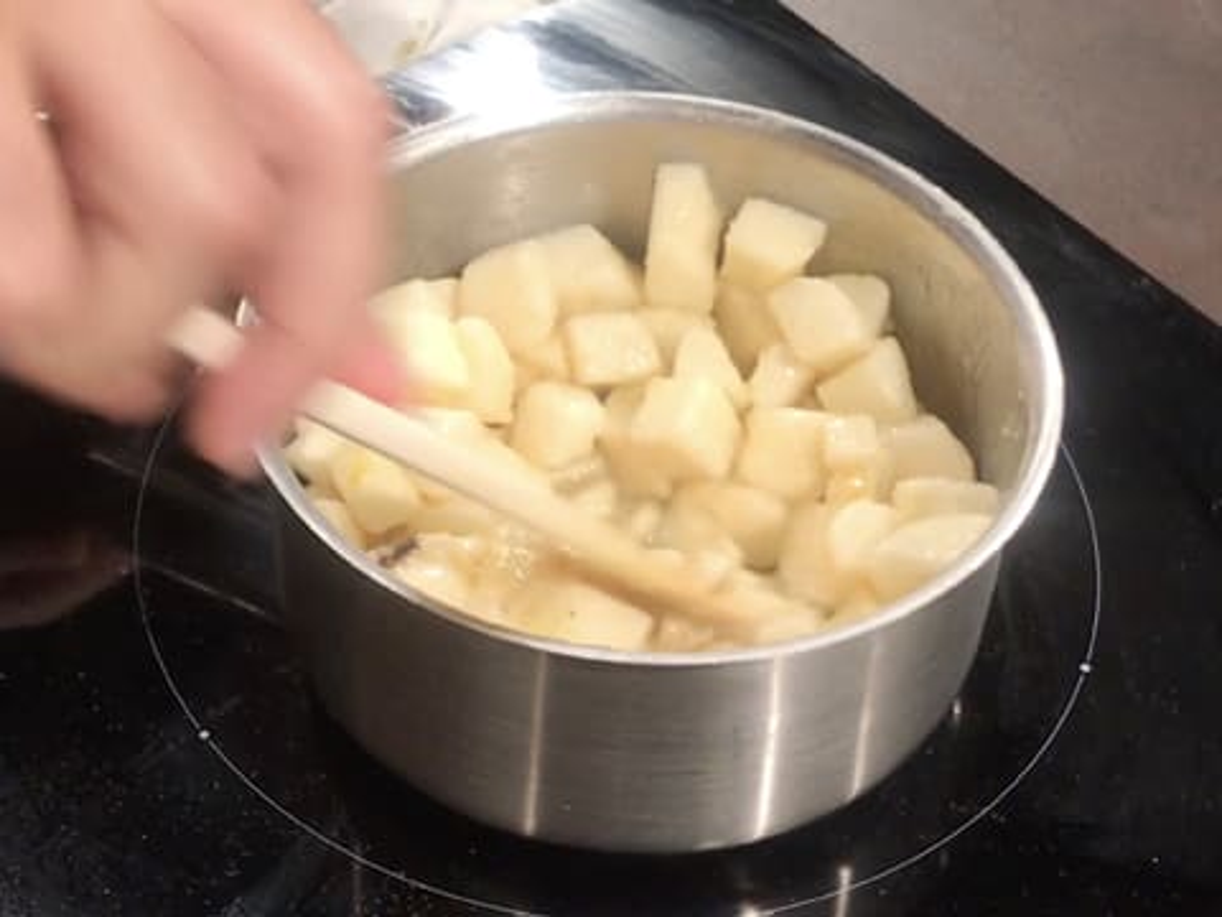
[request] Let me know the depth of the wooden spatula. (in centimeters) Leave out the unit.
[reply] 65.3
[request] Depth estimate for the spot at (1151, 775), please. (in centimeters) Leave out the unit.
[reply] 70.2
[request] Which is farther out, the spot at (884, 276) or the spot at (260, 355)?
[reply] spot at (884, 276)
[request] The stainless steel saucepan closer than 140 cm to the lens? True or false?
[reply] true
[request] Distance of the spot at (1144, 245) from the lens? (in centimeters) Leave out the unit.
[reply] 88.9
[request] Distance, the stainless steel saucepan at (683, 706) to the wooden spatula at (487, 487)? (in centimeters) Leave out the unit.
[reply] 6.5
